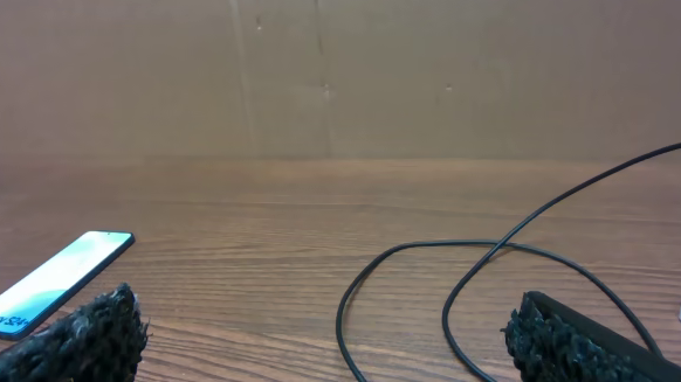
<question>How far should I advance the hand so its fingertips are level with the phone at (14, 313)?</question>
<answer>0.198 metres.</answer>
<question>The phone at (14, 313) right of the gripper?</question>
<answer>No.</answer>
